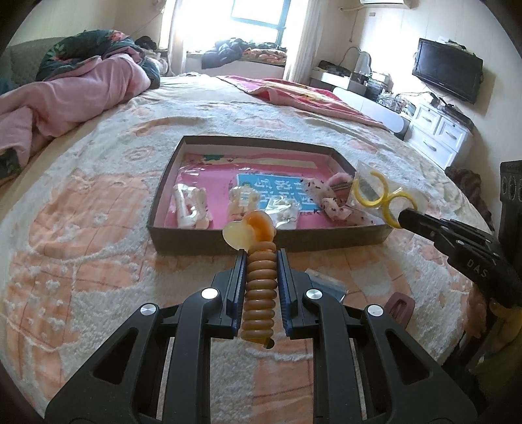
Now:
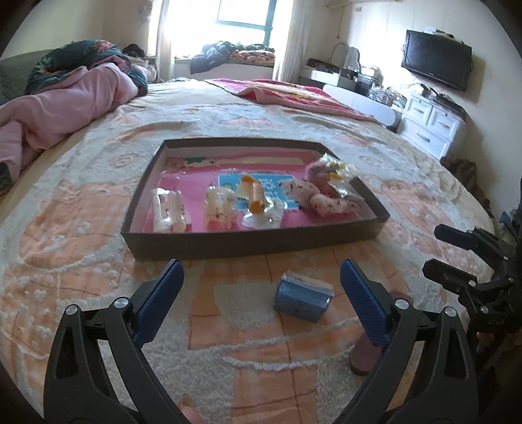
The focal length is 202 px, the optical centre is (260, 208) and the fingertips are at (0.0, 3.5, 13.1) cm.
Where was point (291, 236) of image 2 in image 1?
[309, 237]
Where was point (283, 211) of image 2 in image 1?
[298, 212]
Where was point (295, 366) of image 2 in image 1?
[311, 357]
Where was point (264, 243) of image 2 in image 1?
[284, 242]
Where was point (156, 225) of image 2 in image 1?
[181, 221]
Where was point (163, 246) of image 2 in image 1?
[187, 242]
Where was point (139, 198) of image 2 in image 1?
[161, 192]
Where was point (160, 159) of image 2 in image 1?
[179, 154]
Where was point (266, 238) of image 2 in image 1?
[286, 238]
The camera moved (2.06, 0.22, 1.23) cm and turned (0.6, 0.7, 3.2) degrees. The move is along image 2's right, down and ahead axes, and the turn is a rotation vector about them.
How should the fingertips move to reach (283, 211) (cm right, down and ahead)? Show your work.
Same point in image 1: (298, 212)
Lens distortion: too large to triangulate
Depth by eye ~ 24.3 cm
Right of the camera = (x - centre x) * depth / focal length = (283 - 260) * 24.3 / 202 = 2.8 cm
Down from the camera = (y - centre y) * depth / focal length = (211 - 208) * 24.3 / 202 = 0.4 cm
From the fingertips = (right, down, depth) - fingertips = (2.8, 0.4, 24.3) - (0.0, 3.5, 13.1) = (2.8, -3.1, 11.2) cm
Is that point where the fingertips would close? no
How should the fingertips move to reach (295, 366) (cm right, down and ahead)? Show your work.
Same point in image 1: (311, 357)
Lens distortion: too large to triangulate
Depth by eye ~ 11.5 cm
Right of the camera ~ 2.6 cm
Down from the camera ~ 11.9 cm
From the fingertips = (right, down, depth) - fingertips = (2.6, 11.9, 11.5) - (0.0, 3.5, 13.1) = (2.6, 8.4, -1.6) cm
Is that point where the fingertips would close? no
